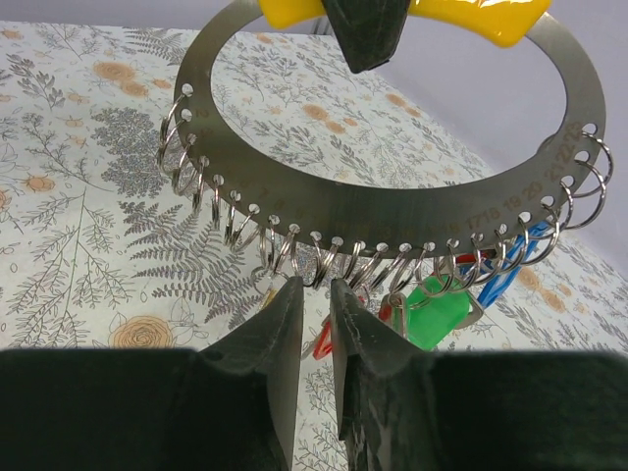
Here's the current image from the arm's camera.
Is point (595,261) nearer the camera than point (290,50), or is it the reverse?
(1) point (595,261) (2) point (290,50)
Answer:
(1) point (595,261)
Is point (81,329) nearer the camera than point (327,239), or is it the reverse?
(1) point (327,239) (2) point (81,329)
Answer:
(1) point (327,239)
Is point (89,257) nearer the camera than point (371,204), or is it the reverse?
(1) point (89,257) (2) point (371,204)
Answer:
(2) point (371,204)
